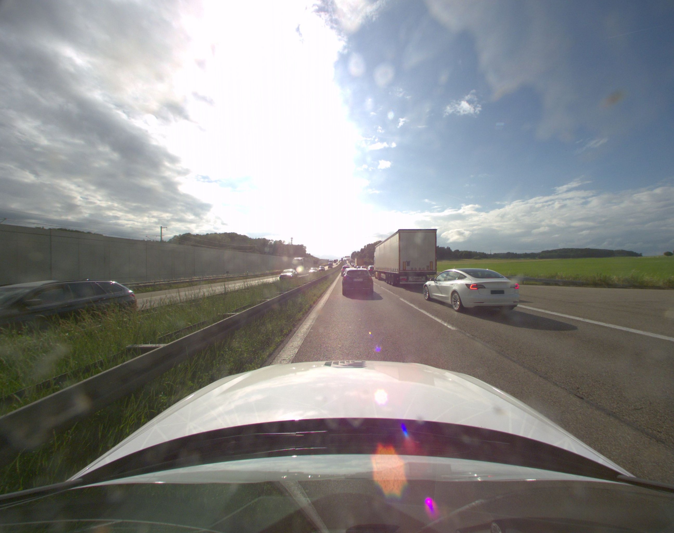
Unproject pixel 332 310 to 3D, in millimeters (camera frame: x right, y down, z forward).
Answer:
(-321, 1598, 9090)

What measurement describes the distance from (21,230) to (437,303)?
30.2 metres

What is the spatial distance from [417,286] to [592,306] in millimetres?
10822

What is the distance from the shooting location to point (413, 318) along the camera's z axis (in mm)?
7328

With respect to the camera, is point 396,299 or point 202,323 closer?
point 202,323

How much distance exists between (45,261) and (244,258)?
41.2m

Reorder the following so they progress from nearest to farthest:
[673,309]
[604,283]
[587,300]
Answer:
[673,309] < [587,300] < [604,283]

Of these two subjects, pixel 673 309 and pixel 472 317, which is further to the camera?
pixel 673 309

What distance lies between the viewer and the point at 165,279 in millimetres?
34681

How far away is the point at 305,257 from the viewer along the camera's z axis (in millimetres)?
63945

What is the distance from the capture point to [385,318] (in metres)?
7.26

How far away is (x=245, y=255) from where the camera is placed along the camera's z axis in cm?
6280

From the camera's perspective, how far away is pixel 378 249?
27.7m

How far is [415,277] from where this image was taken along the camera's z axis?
17.4m

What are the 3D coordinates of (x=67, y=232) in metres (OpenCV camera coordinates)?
(-24.55, -2.86, 22.57)

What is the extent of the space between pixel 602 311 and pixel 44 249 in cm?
3532

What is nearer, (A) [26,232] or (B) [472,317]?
(B) [472,317]

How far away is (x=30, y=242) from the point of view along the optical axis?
19875 mm

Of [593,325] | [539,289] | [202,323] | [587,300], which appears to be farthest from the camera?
[539,289]

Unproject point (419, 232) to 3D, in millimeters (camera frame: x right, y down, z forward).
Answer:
(5255, -2146, 16999)

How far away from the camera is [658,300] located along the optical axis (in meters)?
10.0

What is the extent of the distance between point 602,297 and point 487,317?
8.72 m

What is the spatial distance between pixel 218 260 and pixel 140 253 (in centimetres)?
1853
